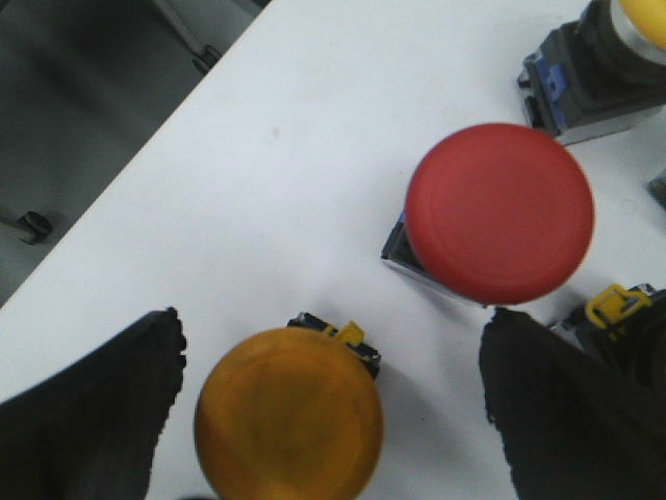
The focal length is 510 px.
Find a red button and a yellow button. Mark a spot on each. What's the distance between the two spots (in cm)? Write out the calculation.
Red button: at (501, 205), depth ~ 10.4 cm
Yellow button: at (289, 422), depth ~ 10.0 cm
Gap in the image plane ~ 6.0 cm
Depth gap = 10.4 - 10.0 = 0.4 cm
Straight-line distance = sqrt(gap in the image plane**2 + depth gap**2) = sqrt(6.0**2 + 0.4**2) = 6.0 cm
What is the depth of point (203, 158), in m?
0.19
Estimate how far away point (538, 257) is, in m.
0.10
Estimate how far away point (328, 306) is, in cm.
17.8
